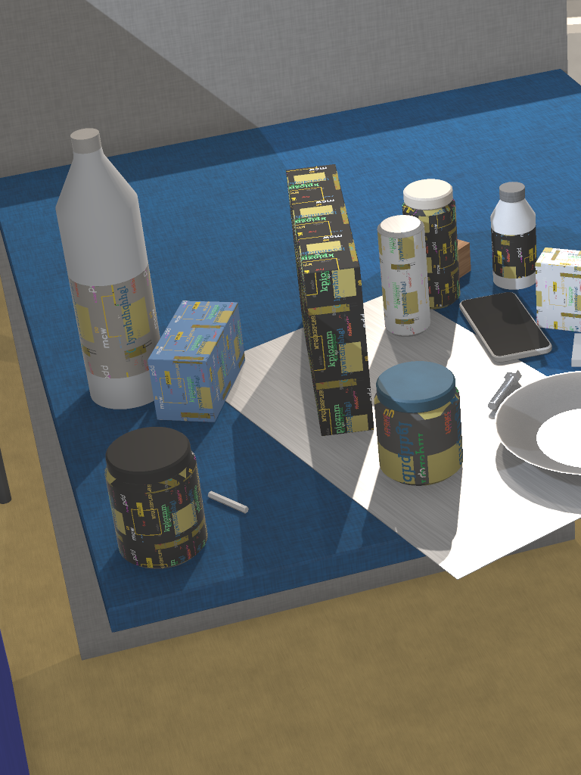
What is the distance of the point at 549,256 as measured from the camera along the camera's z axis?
6.276 feet

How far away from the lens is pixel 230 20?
8.046ft

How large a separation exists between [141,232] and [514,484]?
481mm

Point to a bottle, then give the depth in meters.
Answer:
(514, 238), 1.994 meters

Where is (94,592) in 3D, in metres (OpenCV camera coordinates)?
(-0.333, 0.350, 2.878)

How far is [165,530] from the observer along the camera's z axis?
5.226 feet

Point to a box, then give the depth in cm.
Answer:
(330, 300), 170.9 cm

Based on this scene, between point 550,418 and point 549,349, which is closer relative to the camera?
point 550,418

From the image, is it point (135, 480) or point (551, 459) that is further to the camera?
point (551, 459)

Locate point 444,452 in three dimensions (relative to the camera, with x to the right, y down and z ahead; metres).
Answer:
(0.153, 0.064, 1.675)

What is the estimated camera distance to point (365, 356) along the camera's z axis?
174.5cm

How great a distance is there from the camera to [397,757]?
8.723 feet

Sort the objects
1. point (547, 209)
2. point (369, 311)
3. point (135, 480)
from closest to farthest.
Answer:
point (135, 480) → point (369, 311) → point (547, 209)

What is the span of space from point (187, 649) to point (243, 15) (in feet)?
3.646

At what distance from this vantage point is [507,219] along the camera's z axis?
198.7 centimetres

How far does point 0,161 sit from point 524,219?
857 mm

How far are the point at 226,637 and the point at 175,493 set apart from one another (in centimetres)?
141.6

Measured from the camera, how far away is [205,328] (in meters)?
1.859

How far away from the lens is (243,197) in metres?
2.333
